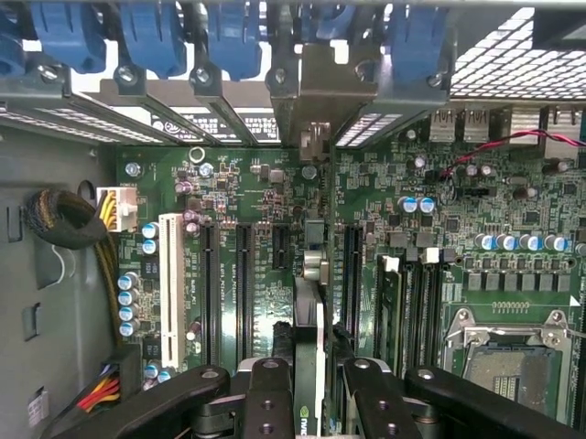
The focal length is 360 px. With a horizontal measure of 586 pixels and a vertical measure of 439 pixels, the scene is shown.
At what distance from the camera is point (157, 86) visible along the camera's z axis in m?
0.098

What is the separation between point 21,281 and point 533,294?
26.2cm

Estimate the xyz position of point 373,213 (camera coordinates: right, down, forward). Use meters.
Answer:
(0.046, -0.006, 0.207)

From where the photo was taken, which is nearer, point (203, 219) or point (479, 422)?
point (479, 422)

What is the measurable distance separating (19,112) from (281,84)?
0.086 metres

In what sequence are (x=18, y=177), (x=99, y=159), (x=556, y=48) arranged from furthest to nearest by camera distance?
(x=99, y=159) > (x=18, y=177) > (x=556, y=48)

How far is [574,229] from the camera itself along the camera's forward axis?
0.207 metres

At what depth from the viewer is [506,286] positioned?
0.209 m

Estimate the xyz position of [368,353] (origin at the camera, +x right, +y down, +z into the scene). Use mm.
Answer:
(45, 76, 211)

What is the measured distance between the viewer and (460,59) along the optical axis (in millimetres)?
119

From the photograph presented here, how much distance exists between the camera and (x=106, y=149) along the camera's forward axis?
201 millimetres

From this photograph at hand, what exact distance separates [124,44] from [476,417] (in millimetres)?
124

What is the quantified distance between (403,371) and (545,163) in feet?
0.479

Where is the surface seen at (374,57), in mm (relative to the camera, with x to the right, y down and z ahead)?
(21, -43, 92)

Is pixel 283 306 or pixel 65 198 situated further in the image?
pixel 283 306

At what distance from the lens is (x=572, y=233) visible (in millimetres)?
208

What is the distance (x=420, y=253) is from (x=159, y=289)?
0.151m

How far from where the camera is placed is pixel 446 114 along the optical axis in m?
0.185

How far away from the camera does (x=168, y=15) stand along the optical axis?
0.259ft

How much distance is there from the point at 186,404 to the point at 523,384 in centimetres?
21.5

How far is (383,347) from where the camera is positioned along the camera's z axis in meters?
0.210

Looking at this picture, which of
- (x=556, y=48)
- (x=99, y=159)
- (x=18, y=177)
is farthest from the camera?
(x=99, y=159)
